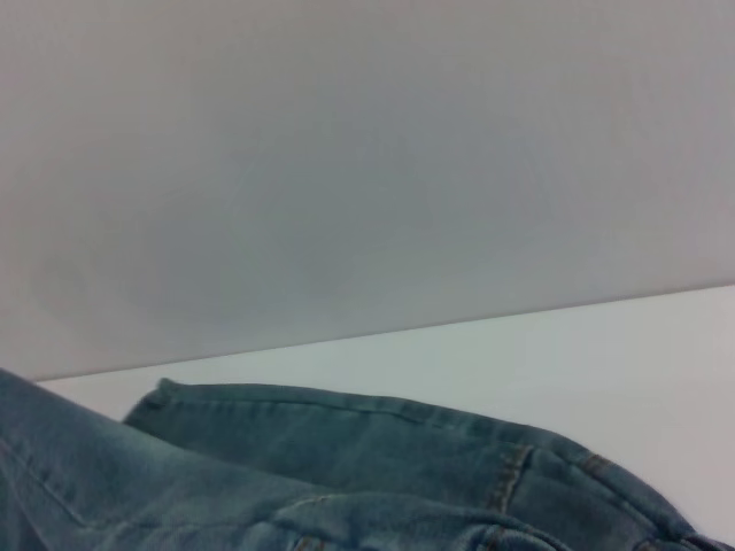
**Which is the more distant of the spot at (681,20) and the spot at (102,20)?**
The spot at (102,20) is more distant.

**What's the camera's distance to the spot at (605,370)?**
It's 38.1 cm away.

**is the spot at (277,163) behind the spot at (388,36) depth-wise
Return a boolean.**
true

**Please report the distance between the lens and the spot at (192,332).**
Roughly 61.5 cm.

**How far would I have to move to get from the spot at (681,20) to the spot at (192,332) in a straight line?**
It comes to 45.4 cm.

